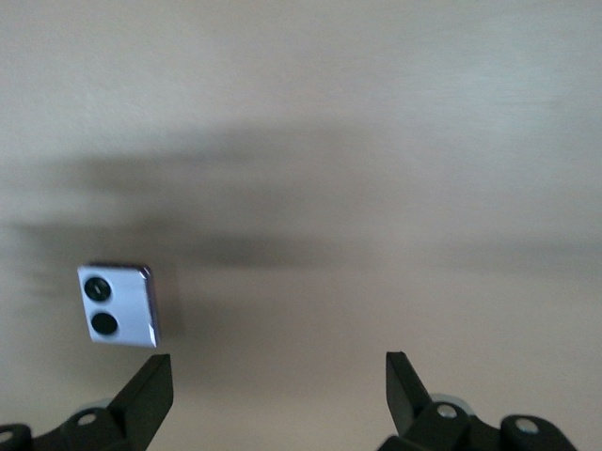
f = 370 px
Prompt: 130 mm wide hole, the phone located at (117, 305) pass or not
(A) No
(B) Yes
Response: B

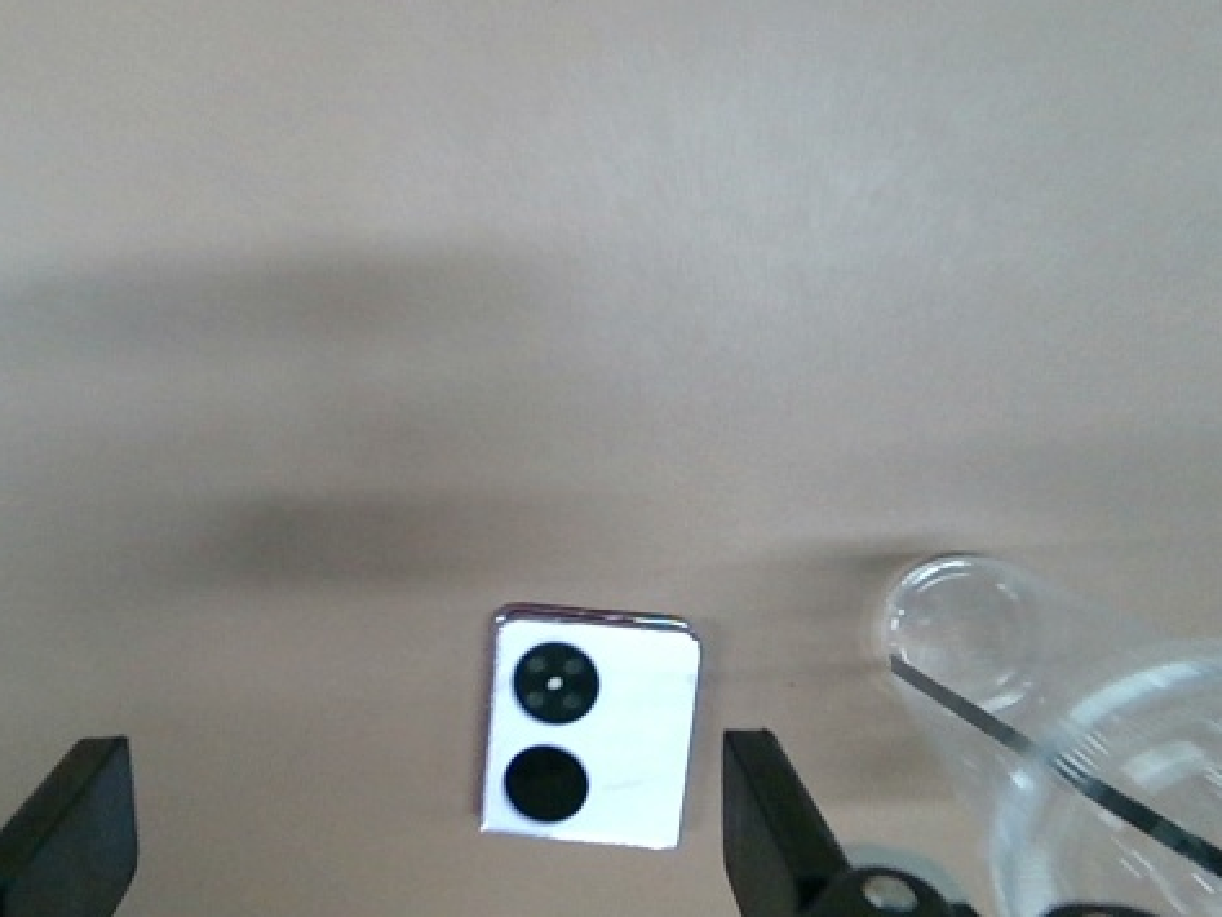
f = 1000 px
Prompt: 40 mm wide hole, the pale lilac phone located at (592, 724) pass or not
(A) No
(B) Yes
Response: A

